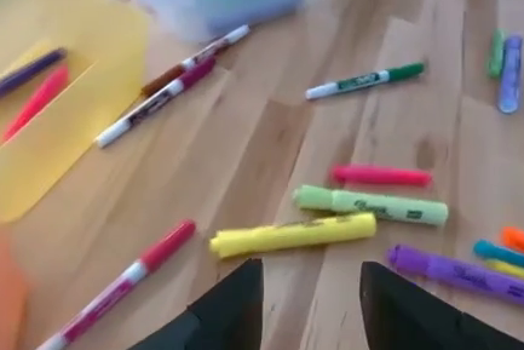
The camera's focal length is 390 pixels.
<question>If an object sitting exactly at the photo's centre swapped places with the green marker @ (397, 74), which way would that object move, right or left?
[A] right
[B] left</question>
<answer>[A] right</answer>
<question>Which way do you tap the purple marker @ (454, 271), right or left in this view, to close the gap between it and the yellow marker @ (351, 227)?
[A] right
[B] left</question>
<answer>[B] left</answer>
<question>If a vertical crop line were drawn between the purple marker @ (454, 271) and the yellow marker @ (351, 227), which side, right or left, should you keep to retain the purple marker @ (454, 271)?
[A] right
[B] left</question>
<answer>[A] right</answer>
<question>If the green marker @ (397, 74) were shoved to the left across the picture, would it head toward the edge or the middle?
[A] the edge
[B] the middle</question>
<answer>[B] the middle</answer>
